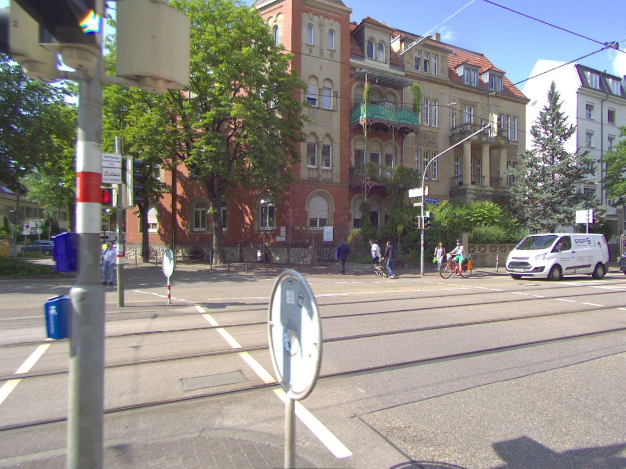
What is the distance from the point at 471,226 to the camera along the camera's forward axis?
2424cm

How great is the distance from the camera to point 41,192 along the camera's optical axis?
1846 inches

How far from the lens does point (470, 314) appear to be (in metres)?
7.61

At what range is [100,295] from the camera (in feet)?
35.0

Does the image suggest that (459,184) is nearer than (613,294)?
No

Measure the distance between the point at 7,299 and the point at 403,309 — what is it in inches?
400

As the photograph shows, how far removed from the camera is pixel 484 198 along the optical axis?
26.3m

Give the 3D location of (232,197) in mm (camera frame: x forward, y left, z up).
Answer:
(27656, 5804, 2551)

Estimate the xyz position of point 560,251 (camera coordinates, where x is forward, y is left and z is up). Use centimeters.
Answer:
(1599, -1028, -66)

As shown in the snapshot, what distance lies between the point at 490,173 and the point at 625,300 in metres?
23.0

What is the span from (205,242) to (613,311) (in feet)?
82.9

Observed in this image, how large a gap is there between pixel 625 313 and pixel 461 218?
1660 centimetres

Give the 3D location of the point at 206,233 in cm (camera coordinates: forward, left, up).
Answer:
(2887, 800, 6)

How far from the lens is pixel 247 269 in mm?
20041

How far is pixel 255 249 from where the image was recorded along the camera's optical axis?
85.9 ft

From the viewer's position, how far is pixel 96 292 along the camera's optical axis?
1150 cm

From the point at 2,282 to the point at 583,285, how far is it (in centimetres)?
2042

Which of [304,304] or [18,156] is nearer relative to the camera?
[304,304]

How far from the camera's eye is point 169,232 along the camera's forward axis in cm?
2989

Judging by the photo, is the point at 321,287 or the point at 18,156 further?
the point at 18,156

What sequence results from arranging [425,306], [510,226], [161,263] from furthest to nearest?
[510,226], [161,263], [425,306]

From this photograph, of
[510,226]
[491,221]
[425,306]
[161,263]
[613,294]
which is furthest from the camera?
[510,226]

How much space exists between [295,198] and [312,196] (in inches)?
56.1
